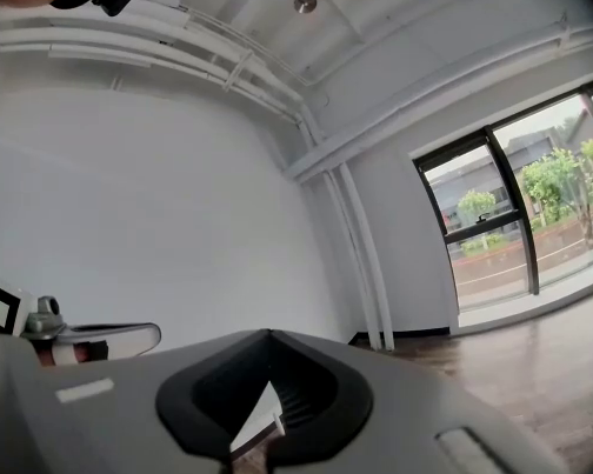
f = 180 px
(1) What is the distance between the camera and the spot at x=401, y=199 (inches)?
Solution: 60 inches
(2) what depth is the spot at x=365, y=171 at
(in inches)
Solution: 66 inches
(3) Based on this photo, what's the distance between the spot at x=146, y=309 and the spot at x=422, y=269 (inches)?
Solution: 78 inches
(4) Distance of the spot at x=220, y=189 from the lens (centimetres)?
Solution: 114 centimetres
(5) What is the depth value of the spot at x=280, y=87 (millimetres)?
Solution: 1386 millimetres
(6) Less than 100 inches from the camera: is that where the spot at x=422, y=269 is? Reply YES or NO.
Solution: YES
